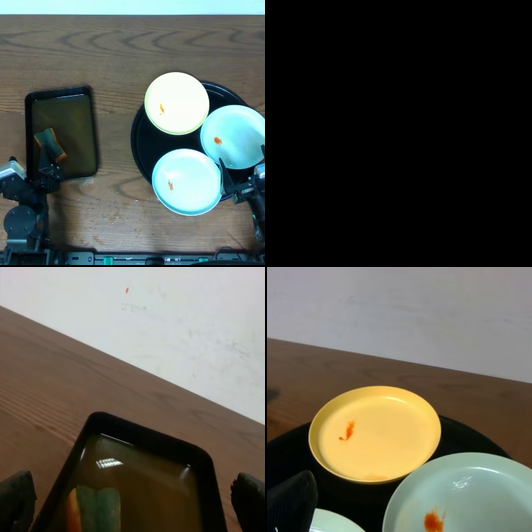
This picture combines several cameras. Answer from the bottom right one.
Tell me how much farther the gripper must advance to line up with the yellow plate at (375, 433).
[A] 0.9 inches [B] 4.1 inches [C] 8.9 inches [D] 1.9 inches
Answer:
C
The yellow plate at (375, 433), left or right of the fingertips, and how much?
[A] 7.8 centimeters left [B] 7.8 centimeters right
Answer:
A
